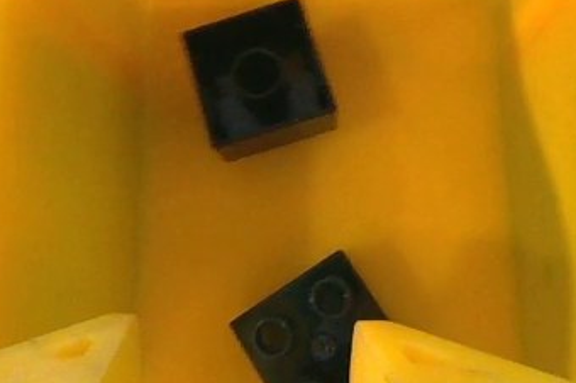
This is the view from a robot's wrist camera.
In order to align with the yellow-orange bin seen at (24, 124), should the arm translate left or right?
Left.
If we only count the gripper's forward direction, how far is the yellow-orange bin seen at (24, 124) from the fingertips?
4.0 cm.
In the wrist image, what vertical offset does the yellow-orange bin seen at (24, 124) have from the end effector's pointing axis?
Up: 1.5 cm.
